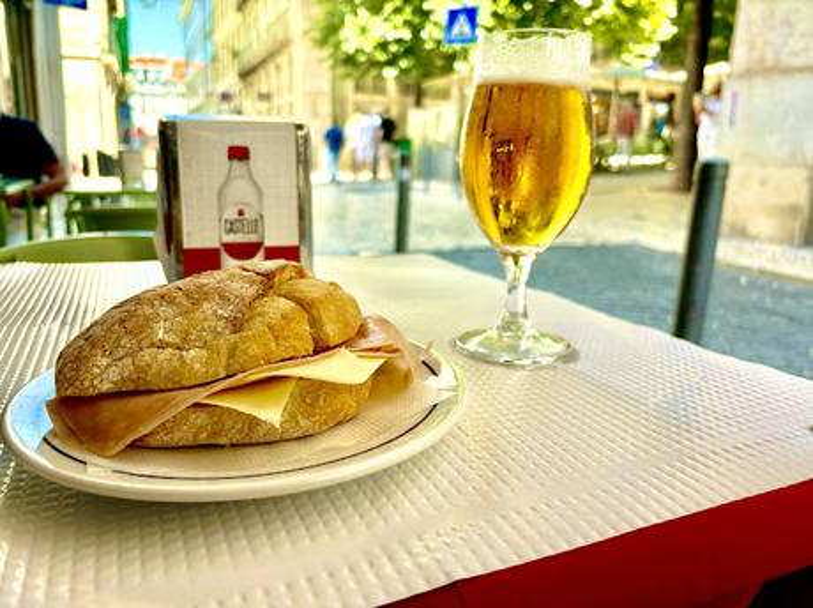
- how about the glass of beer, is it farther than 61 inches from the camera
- Nope
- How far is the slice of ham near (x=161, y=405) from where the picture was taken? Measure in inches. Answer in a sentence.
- It's about 16.7 inches away.
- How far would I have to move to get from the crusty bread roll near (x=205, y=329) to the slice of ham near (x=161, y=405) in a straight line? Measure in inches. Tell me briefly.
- Roughly 1.6 inches.
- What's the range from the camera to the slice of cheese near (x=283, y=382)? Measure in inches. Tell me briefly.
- 17.5 inches from the camera.
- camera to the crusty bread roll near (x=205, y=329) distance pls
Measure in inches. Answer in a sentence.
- Its depth is about 17.8 inches.
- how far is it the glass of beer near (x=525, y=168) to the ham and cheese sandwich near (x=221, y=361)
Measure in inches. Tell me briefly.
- 10.2 inches or so.
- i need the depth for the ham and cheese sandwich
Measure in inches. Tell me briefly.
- Depth: 17.4 inches.
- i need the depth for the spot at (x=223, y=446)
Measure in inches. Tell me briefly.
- About 17.2 inches.
